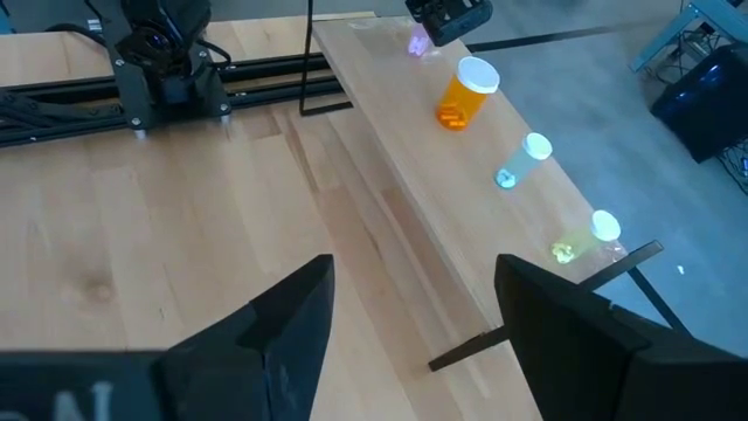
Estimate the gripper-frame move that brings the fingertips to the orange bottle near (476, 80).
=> Right 0.090 meters, up 0.043 meters, forward 0.298 meters.
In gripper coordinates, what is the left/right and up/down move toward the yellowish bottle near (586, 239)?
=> Right 0.179 meters, down 0.088 meters.
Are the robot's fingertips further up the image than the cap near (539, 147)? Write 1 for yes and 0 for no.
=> 0.
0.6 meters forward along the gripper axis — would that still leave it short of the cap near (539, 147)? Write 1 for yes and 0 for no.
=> 0
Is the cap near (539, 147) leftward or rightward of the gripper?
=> Right.
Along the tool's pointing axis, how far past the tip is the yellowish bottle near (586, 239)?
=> 0.209 meters.
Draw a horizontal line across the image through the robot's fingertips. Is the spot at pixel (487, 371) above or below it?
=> Below.
